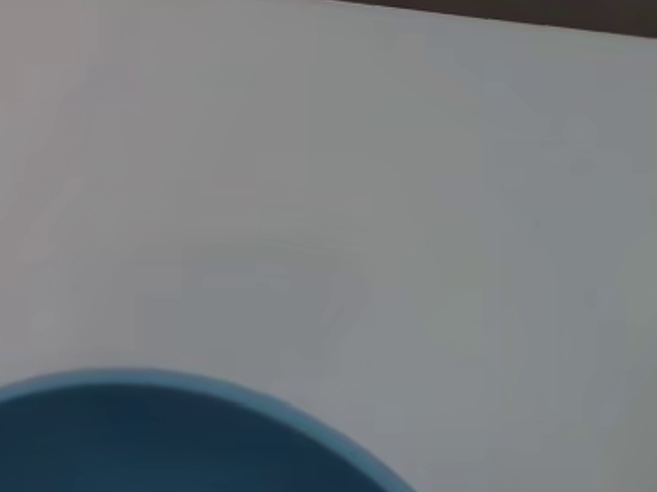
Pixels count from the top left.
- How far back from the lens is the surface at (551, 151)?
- Close to 42.0 centimeters.
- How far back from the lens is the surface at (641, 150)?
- Close to 41.8 centimeters.
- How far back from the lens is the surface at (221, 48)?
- Close to 48.2 centimeters.
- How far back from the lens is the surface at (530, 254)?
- Close to 38.5 centimeters.
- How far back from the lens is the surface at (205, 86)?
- Close to 46.5 centimeters.
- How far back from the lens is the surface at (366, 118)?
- Close to 44.3 centimeters.
